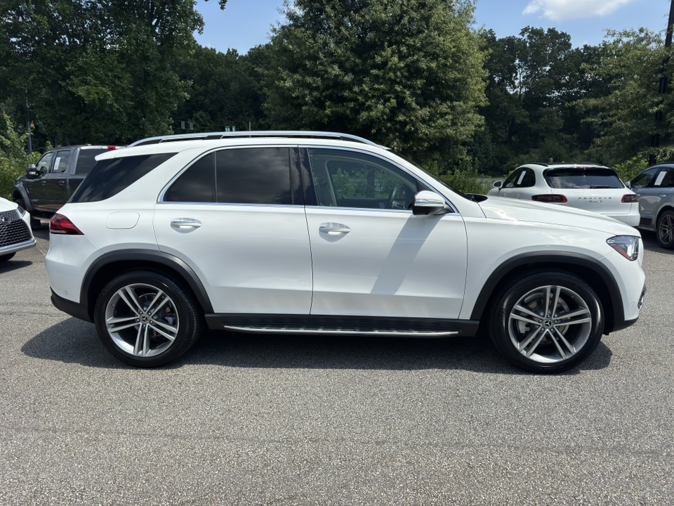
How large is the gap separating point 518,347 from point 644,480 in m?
1.46

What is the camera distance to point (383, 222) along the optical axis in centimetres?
412

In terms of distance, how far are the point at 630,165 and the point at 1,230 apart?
61.0 ft

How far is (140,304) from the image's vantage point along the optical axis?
432 centimetres

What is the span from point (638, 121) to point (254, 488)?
57.0ft

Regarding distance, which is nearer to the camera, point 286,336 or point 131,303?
point 131,303

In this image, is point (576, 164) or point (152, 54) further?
point (152, 54)

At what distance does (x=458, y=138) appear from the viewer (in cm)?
2059

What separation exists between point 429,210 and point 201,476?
2.36 metres

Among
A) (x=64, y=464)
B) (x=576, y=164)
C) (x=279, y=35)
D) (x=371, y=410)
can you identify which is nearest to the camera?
(x=64, y=464)

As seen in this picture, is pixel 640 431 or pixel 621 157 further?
pixel 621 157

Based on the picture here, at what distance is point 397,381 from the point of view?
4.07 meters

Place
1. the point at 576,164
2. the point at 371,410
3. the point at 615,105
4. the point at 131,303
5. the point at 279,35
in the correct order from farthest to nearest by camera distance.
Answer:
the point at 279,35 → the point at 615,105 → the point at 576,164 → the point at 131,303 → the point at 371,410

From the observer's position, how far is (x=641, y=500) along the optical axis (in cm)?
263

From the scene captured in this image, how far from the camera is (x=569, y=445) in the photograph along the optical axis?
10.3 ft

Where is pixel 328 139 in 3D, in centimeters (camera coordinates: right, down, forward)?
(-7, -95, 453)

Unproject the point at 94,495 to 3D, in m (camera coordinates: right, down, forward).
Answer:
(-1.21, 1.21, 2.69)

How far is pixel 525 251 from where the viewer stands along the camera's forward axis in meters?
4.05

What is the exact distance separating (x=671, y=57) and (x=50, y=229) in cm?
1685

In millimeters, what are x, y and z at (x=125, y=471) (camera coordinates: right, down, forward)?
(-1138, 1172, 2904)

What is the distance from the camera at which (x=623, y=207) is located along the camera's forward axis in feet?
31.5

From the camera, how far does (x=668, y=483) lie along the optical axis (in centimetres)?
276

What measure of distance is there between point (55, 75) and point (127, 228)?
2241cm
